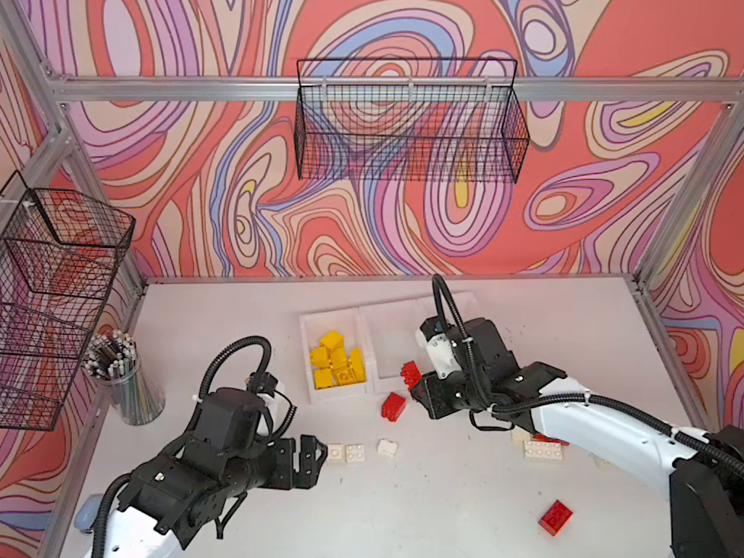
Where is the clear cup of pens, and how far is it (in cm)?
(112, 359), 88.6 cm
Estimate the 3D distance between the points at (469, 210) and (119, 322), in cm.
82.8
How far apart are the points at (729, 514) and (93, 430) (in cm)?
103.0
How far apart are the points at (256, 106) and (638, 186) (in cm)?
79.4
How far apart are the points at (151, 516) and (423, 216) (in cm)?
86.7
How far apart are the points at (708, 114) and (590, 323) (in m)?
0.453
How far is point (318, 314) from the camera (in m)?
1.081
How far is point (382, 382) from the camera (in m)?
1.010
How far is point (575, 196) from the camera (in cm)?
113.9
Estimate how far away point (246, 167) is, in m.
1.076
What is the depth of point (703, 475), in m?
0.460
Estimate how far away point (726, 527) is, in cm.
45.3
